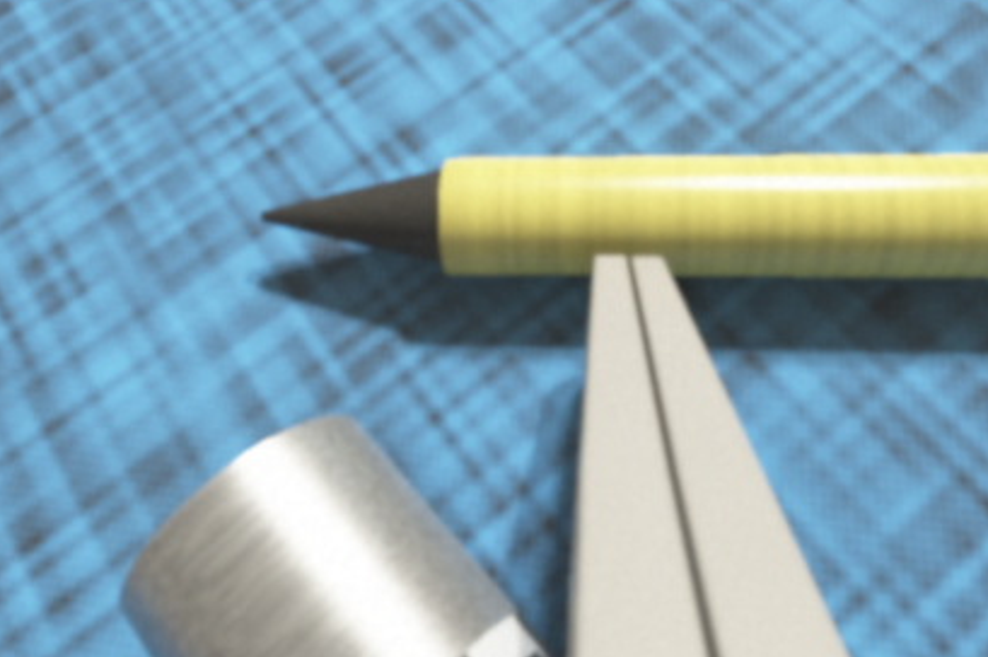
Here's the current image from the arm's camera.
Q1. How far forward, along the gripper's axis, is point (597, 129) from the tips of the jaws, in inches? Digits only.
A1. 1.3

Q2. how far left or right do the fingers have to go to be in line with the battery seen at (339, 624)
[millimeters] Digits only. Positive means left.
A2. 32

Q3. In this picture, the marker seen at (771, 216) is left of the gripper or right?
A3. right

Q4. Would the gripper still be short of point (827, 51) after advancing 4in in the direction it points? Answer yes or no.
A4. no

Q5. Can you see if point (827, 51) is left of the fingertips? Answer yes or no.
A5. no

